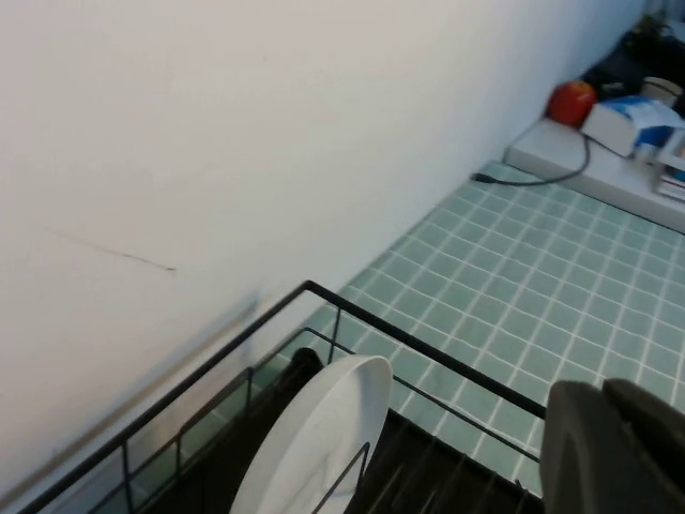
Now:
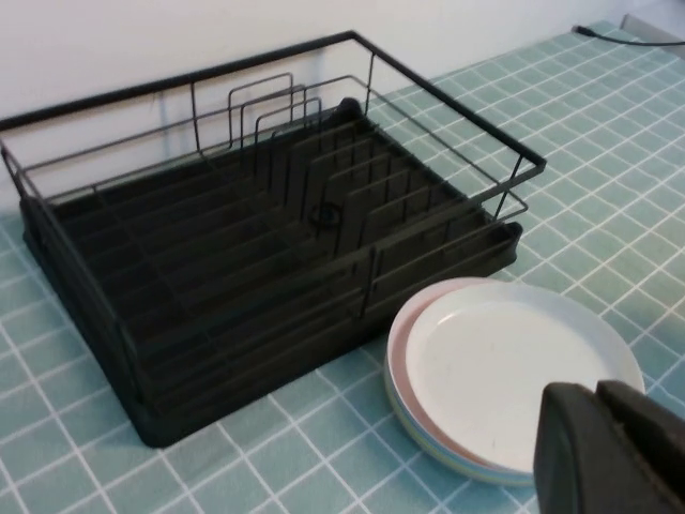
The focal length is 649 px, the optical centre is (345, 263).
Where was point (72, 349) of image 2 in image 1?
out of view
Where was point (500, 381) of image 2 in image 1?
out of view
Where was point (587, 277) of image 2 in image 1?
out of view
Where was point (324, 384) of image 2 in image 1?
out of view
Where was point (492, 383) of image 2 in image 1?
out of view
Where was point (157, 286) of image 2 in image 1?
out of view
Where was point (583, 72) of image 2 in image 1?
[505, 230]
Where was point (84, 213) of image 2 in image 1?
out of view
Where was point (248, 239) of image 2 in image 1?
out of view
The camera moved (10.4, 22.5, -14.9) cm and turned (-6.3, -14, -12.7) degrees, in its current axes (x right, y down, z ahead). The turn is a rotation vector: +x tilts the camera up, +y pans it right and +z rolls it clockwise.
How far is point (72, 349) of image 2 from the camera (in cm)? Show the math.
Match in image 1: out of view, so can't triangulate
Depth ≈ 57.3 cm
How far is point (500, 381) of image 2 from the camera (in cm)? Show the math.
Match in image 1: out of view, so can't triangulate
Depth ≈ 54.4 cm
